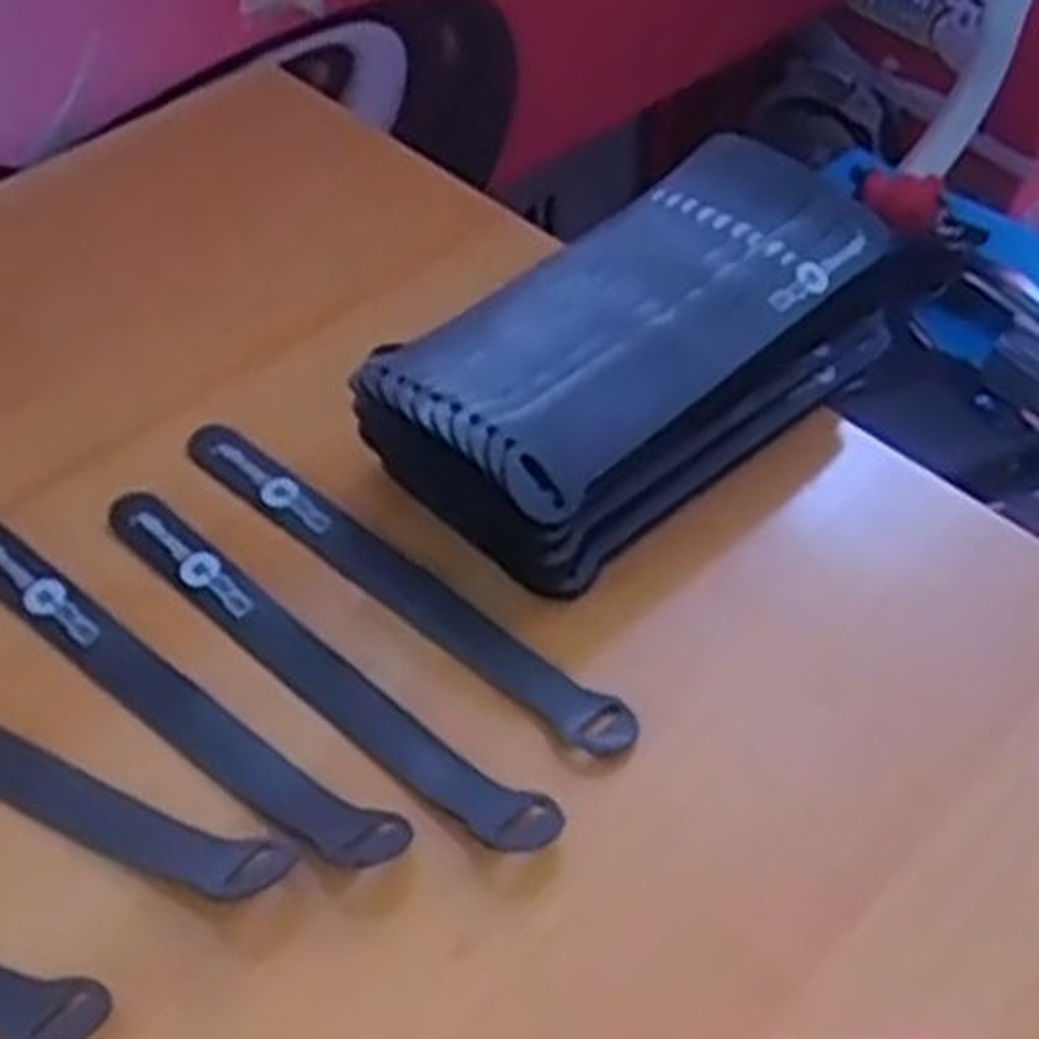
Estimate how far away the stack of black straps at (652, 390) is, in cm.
50.5
